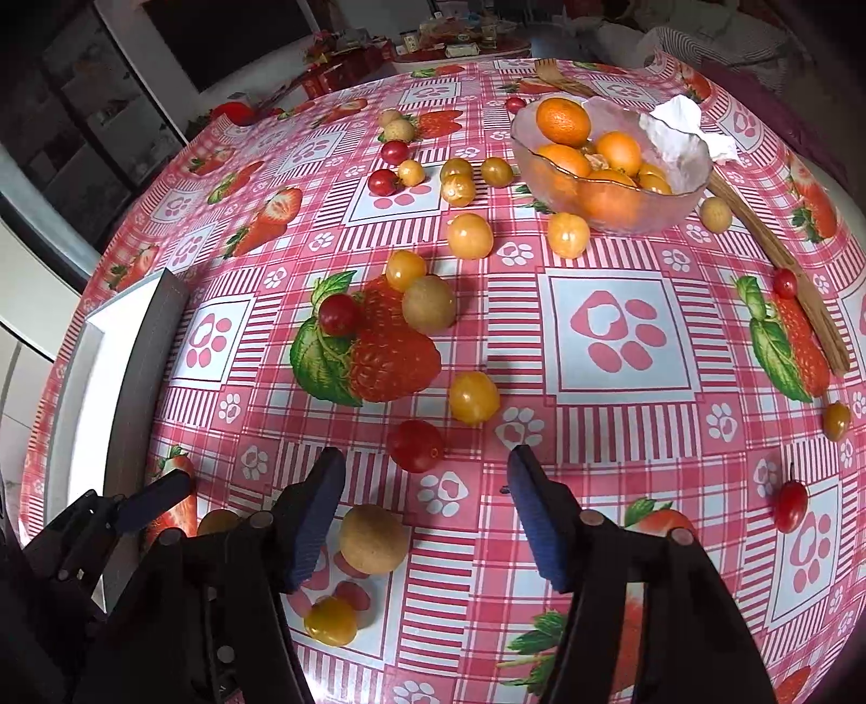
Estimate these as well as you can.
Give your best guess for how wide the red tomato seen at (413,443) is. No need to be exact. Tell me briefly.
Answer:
Best guess: 2 centimeters.
